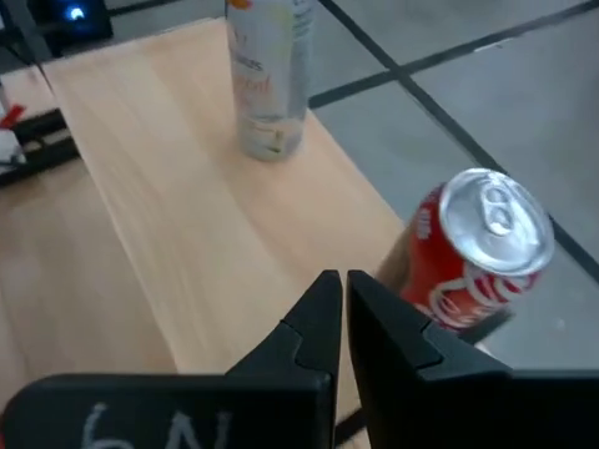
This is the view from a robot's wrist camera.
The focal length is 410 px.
> How much distance lies between the can at <483, 255> and point <498, 237>, point to point, in cm?
The distance is about 1.2 centimetres.
> distance camera the can at <483, 255>
Report lengths in cm.
Looks like 17.1 centimetres.
> Which would the camera see as farther away: point <366, 277> or the shelf at <202, 213>?
The more distant is the shelf at <202, 213>.
> Identify whichever of point <101, 126> and point <214, 351> lies farther from the camera.
Point <101, 126>, I'd say.
> depth from camera for point <5, 124>
Report lengths in cm.
That's 49.2 centimetres.
> Point <498, 237> is how far from the camera, in cm?
It's about 17.6 centimetres away.
> Is point <101, 144> in excess of 70 centimetres from the lens?
no
